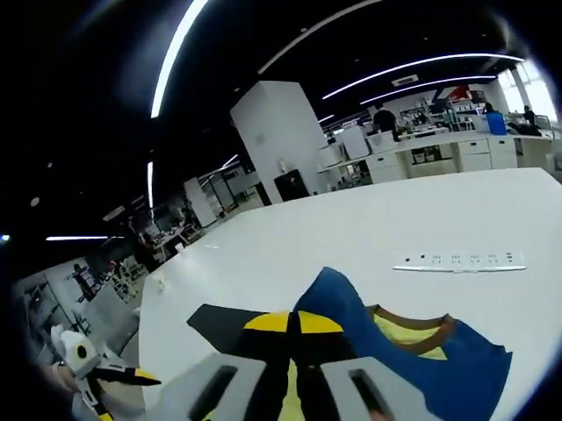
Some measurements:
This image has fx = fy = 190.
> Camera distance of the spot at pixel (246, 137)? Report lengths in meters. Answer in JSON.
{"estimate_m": 2.953}
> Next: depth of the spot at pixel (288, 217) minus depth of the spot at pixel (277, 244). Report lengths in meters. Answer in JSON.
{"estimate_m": 0.258}
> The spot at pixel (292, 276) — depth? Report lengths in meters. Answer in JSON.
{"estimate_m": 0.443}
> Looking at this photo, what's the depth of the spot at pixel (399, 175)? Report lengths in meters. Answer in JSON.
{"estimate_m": 1.796}
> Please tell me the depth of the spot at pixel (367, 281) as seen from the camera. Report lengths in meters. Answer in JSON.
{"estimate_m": 0.318}
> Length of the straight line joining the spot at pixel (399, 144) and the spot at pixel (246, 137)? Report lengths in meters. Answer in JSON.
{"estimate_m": 2.496}
